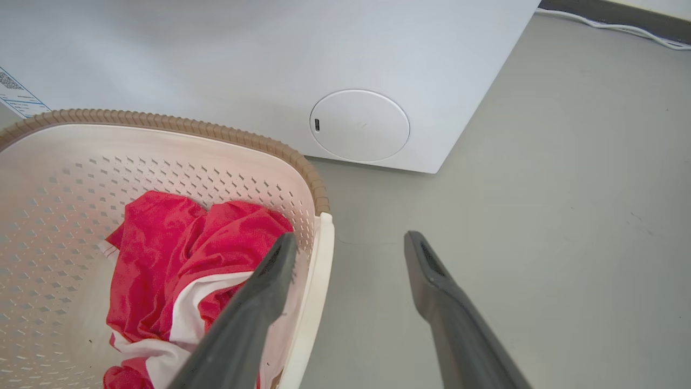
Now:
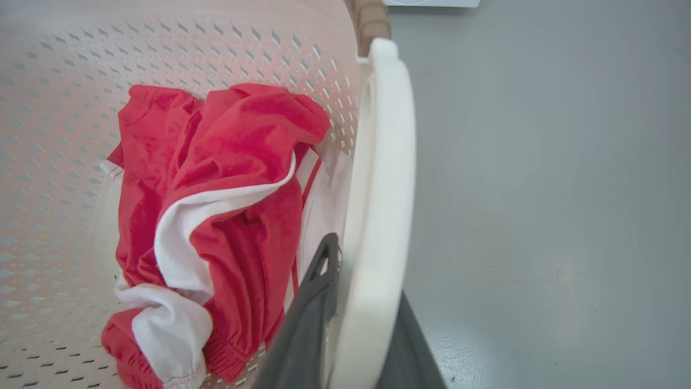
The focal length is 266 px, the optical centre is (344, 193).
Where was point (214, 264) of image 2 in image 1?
moved
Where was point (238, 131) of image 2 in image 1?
moved
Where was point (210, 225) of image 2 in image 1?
moved
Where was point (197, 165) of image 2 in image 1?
moved
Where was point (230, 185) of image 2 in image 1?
moved
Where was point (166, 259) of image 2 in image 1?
moved
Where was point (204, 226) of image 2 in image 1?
moved
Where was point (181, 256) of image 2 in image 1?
moved
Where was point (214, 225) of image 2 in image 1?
moved
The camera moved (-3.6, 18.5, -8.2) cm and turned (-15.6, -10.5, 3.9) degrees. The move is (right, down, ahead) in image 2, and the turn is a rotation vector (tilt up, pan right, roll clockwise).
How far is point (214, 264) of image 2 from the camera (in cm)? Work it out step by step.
Same point in image 1: it moved, so can't triangulate
Depth by eye ≈ 14.2 cm
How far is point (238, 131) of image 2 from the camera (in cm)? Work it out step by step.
Same point in image 1: it moved, so can't triangulate
Depth by eye ≈ 14.5 cm
